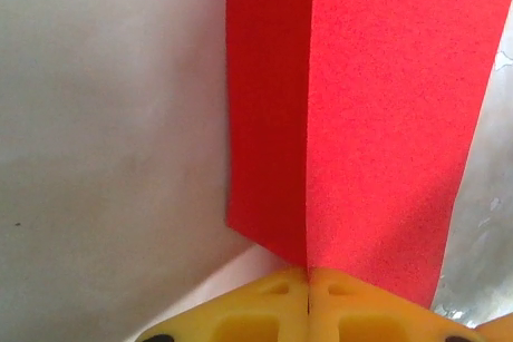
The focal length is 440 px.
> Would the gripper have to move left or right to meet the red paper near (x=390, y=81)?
Right
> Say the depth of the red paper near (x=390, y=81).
112mm
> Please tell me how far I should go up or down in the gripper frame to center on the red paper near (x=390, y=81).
34mm up
